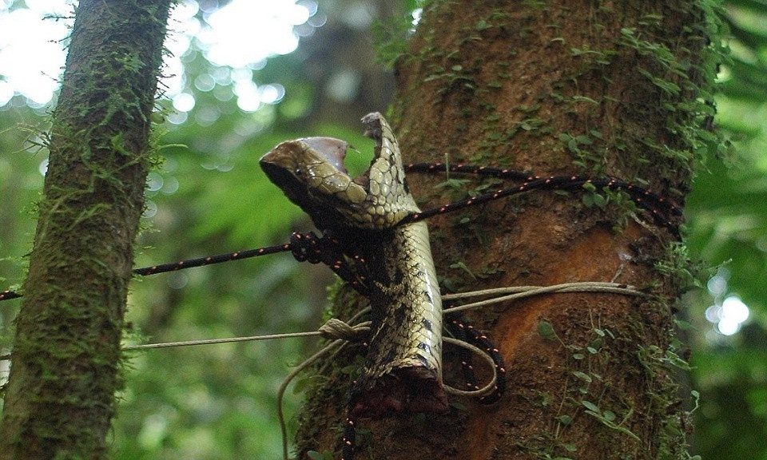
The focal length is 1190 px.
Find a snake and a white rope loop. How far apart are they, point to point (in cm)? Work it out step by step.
Snake: pixel (375, 261), depth ≈ 73.0 cm
White rope loop: pixel (484, 357), depth ≈ 71.0 cm
Gap in the image plane ≈ 8.7 cm
Depth gap = 73.0 - 71.0 = 2.0 cm
Distance = sqrt(gap in the image plane^2 + depth gap^2) = sqrt(8.7^2 + 2.0^2) = 8.9 cm
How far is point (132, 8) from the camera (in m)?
0.641
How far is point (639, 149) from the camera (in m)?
0.782
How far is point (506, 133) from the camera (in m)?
0.796
